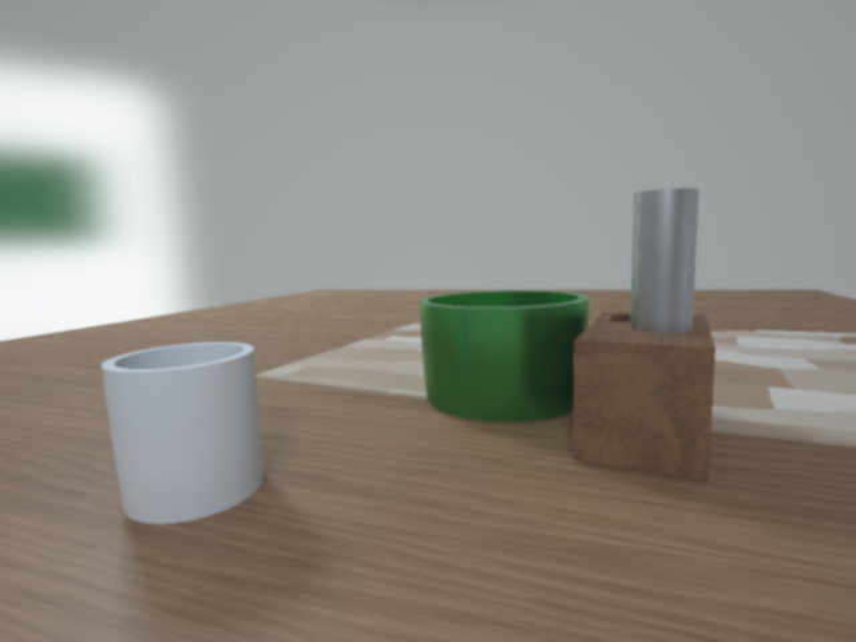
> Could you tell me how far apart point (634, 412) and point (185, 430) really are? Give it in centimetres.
15.2
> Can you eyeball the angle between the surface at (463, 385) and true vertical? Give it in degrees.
3
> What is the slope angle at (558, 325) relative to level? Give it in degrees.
90
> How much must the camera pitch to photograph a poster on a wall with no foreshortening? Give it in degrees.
8
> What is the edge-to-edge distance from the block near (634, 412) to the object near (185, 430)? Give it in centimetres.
11.7
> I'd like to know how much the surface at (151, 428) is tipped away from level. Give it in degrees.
89
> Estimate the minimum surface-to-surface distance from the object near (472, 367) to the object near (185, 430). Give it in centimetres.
9.1
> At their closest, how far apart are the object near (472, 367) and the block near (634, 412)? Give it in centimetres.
0.6
